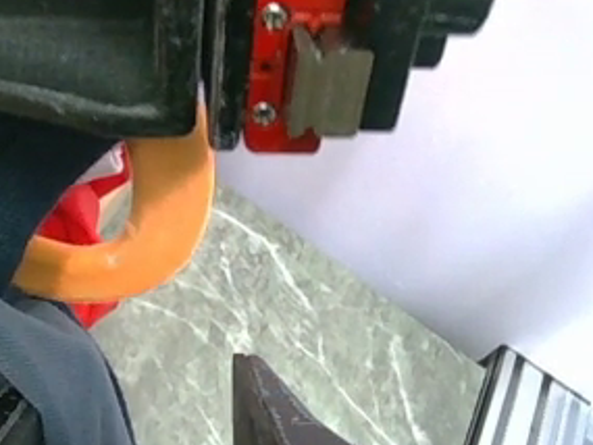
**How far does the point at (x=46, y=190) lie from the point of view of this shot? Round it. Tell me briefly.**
11cm, roughly.

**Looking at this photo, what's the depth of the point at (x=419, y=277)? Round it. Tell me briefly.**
74cm.

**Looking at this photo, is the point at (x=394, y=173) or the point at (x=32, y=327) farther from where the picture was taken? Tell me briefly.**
Looks like the point at (x=394, y=173).

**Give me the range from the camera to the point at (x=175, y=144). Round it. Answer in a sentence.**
Its depth is about 12cm.

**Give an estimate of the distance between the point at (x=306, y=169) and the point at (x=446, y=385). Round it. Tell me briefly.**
approx 22cm

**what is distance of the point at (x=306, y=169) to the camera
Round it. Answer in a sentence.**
Its depth is about 71cm.

